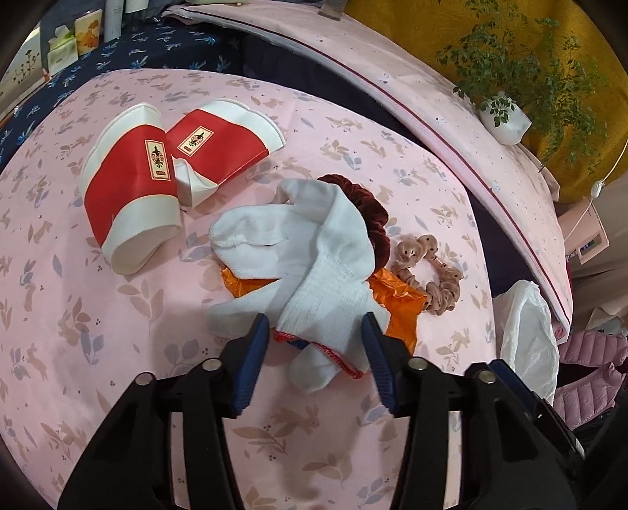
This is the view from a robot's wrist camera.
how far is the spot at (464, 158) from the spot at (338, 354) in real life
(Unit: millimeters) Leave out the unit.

352

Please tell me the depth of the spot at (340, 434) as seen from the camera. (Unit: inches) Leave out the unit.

4.9

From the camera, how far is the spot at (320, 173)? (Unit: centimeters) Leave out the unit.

21.2

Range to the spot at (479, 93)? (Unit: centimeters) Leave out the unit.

42.0

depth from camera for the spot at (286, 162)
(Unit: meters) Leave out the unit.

0.205

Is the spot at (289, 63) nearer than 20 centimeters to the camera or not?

No.

